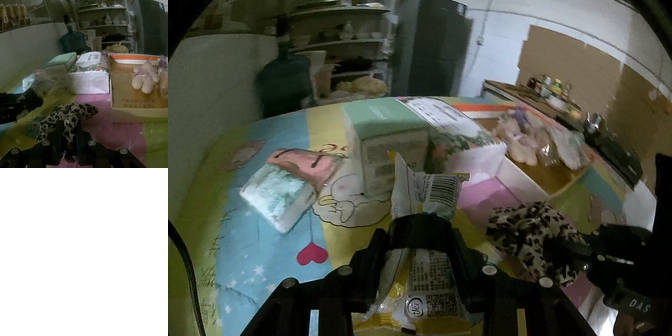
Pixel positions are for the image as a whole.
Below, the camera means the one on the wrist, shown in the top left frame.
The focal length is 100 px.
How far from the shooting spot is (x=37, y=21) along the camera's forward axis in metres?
0.780

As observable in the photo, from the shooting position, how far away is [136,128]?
13.0cm

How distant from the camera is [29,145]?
0.128 m

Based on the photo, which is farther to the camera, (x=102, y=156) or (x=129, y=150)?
(x=129, y=150)

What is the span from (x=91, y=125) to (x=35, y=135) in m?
0.098

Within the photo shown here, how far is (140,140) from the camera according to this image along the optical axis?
0.368 ft

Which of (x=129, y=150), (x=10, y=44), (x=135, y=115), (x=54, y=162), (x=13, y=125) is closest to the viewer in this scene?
(x=54, y=162)

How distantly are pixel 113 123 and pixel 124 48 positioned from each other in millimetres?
1225

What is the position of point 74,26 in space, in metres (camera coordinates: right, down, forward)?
(-0.136, -1.048, 1.656)

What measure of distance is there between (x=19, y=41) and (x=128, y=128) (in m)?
0.657

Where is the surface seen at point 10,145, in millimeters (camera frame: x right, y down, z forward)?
(-135, 111, 126)

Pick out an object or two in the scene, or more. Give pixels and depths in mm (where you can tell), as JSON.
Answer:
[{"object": "cream plush toy", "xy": [145, 79], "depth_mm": 183}, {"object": "leopard-print cloth", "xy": [72, 114], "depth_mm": 110}, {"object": "floral tissue pack", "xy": [88, 76], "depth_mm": 194}, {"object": "dark fridge", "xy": [153, 26]}, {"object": "shallow cardboard box", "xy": [138, 106], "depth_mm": 165}, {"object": "water jug", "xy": [72, 39]}]

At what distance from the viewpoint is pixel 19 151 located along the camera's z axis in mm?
53

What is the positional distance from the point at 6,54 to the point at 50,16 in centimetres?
93.7

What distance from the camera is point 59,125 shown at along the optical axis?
0.322 ft

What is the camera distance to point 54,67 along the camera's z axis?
9.02 inches

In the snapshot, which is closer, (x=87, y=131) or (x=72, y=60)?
(x=87, y=131)

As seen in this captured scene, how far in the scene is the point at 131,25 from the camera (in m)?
1.517
